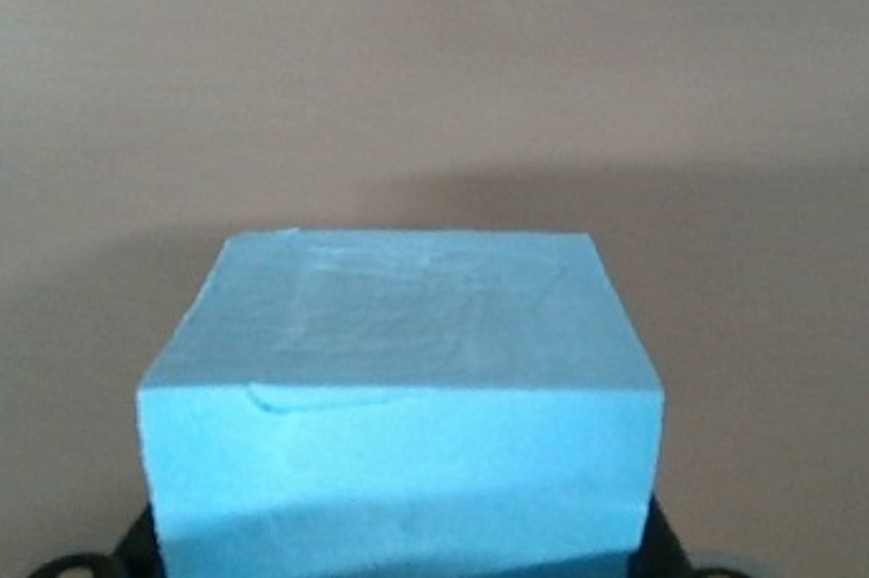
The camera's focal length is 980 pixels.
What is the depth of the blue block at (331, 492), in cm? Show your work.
Physical size ≈ 5.8 cm
Edge pixels: (152, 492), (647, 492)
Size in the image = 647 - 152 = 495 px
Distance from the camera = focal length · physical size / size in the image = 980 · 5.8 / 495 = 11.5 cm
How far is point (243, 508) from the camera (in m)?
0.111
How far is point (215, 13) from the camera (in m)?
0.217
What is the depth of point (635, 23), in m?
0.227
